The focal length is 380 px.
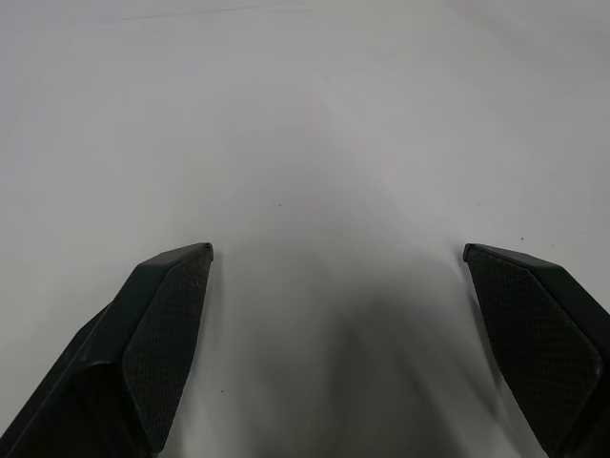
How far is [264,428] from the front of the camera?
8.2 centimetres

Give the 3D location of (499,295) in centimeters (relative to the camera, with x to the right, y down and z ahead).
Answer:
(4.3, 1.4, 8.2)

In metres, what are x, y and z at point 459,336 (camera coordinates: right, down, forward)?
(0.039, 0.027, 0.095)

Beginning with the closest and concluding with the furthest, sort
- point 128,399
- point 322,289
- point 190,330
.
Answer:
point 128,399 < point 190,330 < point 322,289

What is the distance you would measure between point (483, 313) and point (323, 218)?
54mm

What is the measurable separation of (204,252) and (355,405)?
0.049 metres

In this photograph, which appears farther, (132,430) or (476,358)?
(476,358)

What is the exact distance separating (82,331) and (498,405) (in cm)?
8.8

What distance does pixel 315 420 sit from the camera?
8.4 cm

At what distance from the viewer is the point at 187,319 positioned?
77 mm

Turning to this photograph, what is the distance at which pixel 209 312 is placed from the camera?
0.325 ft

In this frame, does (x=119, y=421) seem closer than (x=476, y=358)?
Yes

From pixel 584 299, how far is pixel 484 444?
0.129 ft

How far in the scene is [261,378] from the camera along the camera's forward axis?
88mm

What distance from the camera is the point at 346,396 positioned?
0.087 meters

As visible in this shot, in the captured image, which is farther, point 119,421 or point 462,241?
point 462,241

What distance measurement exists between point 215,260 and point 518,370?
0.259 feet

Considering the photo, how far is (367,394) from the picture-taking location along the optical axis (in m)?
0.087

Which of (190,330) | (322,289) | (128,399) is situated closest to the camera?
(128,399)

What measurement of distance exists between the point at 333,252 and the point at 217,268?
1.31 inches

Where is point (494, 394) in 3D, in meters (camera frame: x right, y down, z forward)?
(0.044, 0.038, 0.086)

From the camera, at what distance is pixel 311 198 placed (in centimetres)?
12.4

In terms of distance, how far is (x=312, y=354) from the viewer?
0.301 feet
